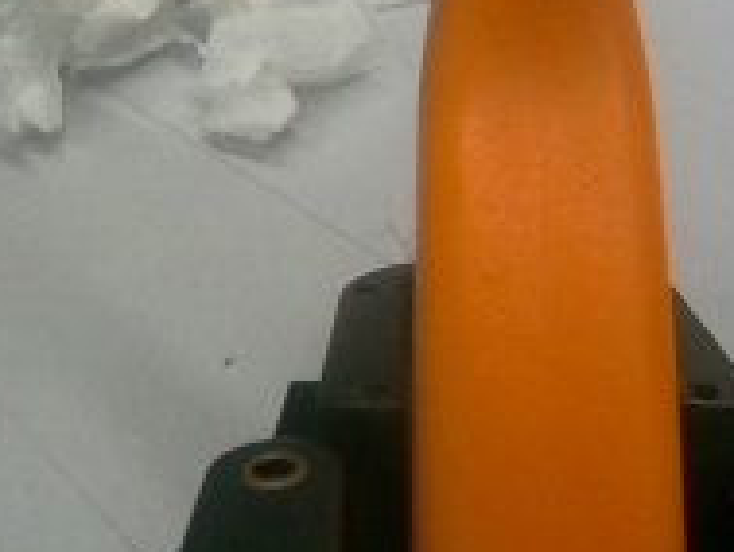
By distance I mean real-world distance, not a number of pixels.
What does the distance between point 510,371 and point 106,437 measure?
154 mm

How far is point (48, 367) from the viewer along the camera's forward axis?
221 mm

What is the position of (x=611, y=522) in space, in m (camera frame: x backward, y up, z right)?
(-0.066, -0.020, 0.020)

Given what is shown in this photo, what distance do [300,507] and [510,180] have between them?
34mm

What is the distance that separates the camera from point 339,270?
0.226 m

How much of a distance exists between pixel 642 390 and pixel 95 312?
0.187 meters

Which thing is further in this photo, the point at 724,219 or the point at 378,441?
the point at 724,219

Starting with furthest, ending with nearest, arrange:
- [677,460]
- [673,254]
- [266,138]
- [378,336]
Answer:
[266,138], [673,254], [378,336], [677,460]

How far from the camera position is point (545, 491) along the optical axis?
0.068m

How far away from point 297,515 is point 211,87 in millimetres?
210

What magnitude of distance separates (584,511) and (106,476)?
0.153 m

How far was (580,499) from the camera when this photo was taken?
67mm

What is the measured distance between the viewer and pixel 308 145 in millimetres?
260

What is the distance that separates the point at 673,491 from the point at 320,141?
205 mm

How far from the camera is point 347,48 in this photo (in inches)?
10.53

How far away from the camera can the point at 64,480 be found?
0.650ft

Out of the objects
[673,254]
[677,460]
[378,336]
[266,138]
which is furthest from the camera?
[266,138]

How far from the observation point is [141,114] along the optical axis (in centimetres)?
28.4

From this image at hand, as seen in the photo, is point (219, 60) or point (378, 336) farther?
point (219, 60)

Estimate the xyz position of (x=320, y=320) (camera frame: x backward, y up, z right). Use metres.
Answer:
(-0.216, -0.011, -0.011)

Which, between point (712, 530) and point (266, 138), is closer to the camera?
point (712, 530)

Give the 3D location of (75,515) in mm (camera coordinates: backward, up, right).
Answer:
(-192, -53, -64)

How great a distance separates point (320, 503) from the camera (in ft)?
0.225
